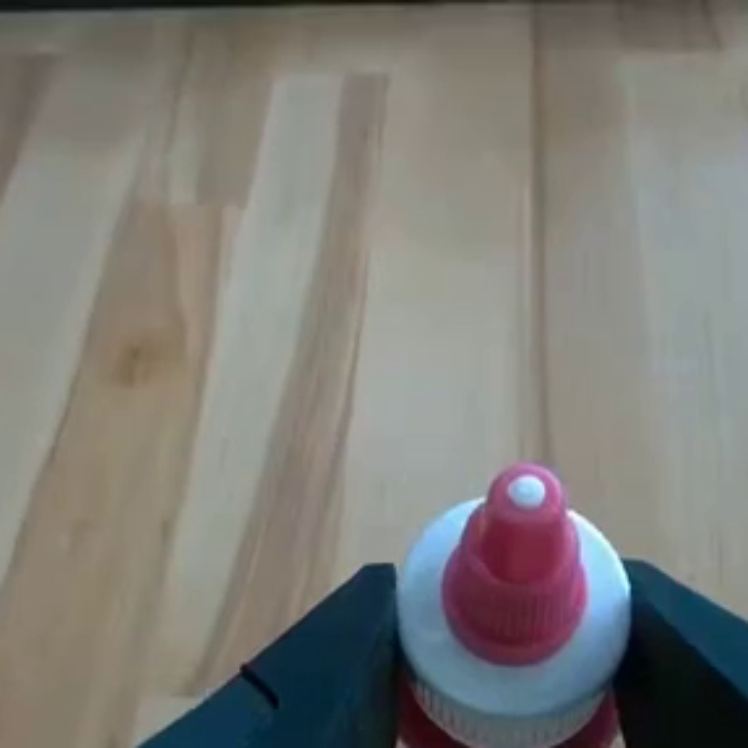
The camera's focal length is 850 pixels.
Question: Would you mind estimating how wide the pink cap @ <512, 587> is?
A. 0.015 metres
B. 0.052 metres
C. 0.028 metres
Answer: A

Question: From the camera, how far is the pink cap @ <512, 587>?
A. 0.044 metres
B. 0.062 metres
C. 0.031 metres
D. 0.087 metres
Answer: D

